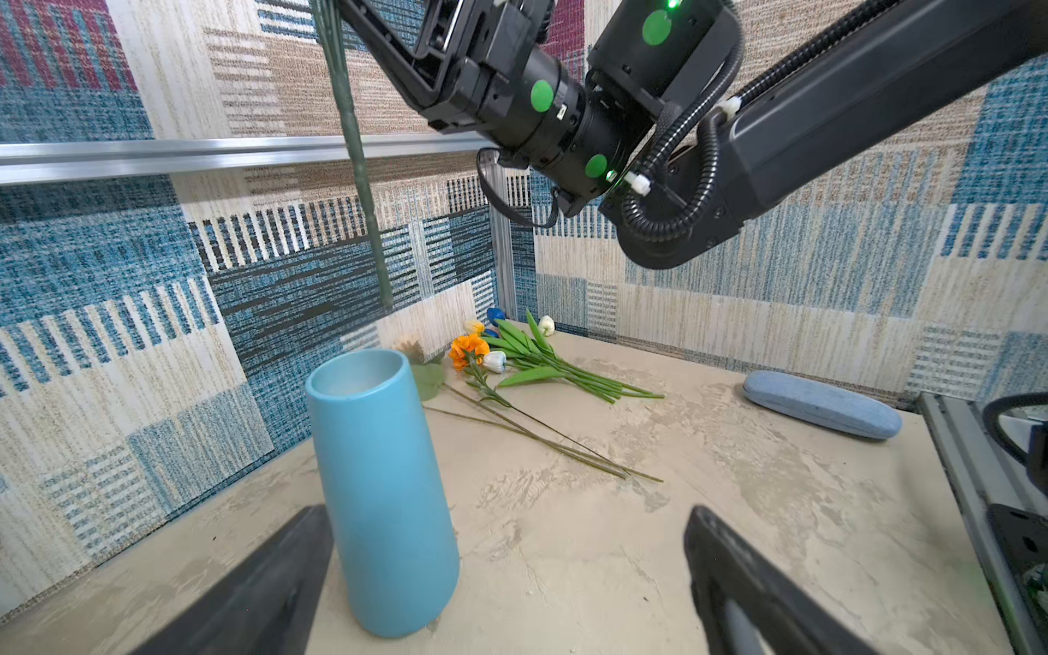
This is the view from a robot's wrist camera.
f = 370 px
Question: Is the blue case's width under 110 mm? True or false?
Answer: True.

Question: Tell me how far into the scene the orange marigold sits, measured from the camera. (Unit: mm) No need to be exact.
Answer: 681

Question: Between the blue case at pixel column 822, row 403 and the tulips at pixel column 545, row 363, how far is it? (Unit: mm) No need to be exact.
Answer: 390

